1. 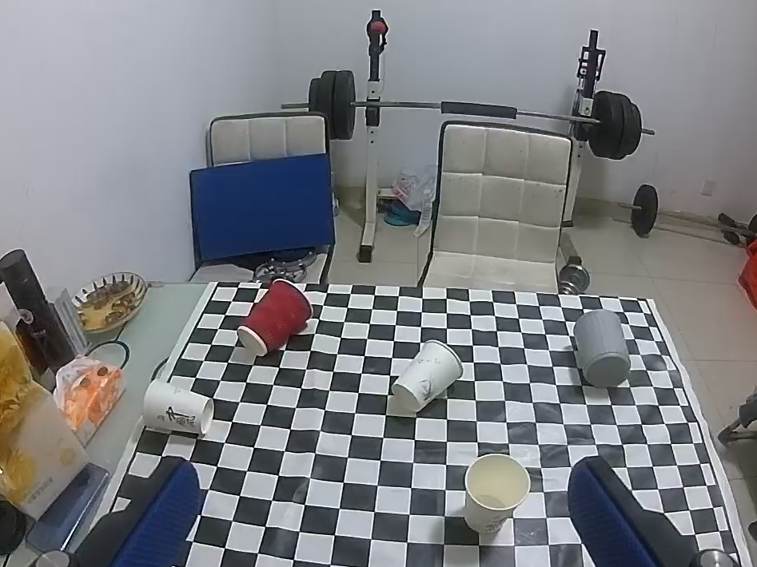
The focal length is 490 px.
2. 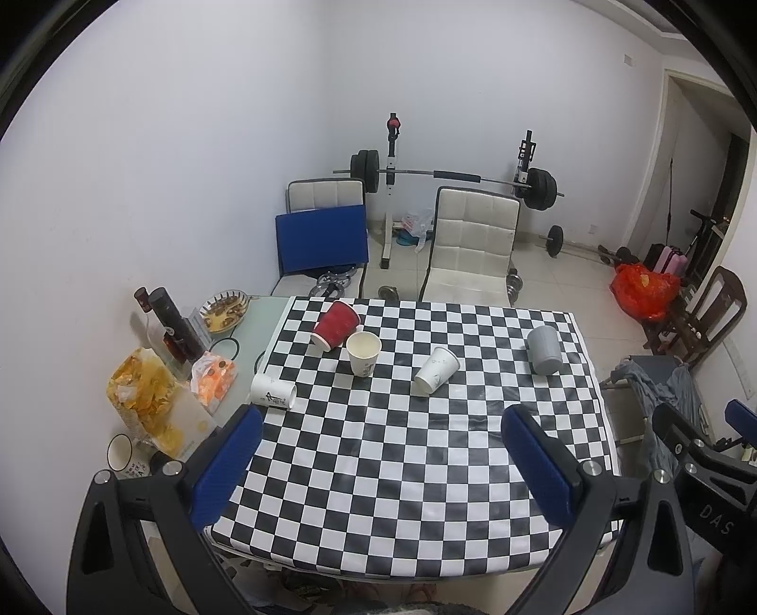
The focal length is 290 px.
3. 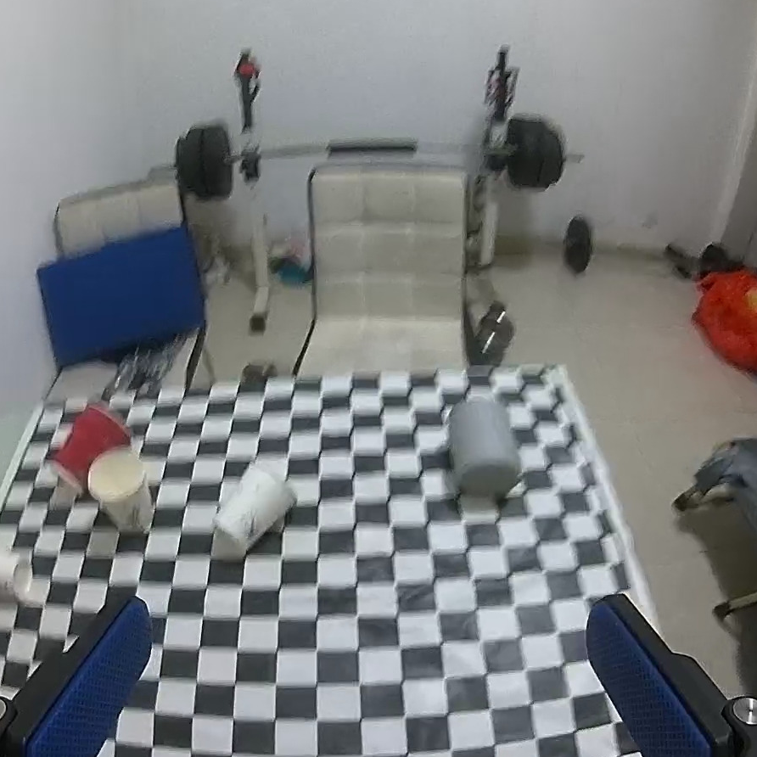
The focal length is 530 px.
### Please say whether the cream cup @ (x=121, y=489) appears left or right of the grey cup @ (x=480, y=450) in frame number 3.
left

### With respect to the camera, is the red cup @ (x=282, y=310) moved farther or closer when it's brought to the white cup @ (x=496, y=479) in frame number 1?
closer

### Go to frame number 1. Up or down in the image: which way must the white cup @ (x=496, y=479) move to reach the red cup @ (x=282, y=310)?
up

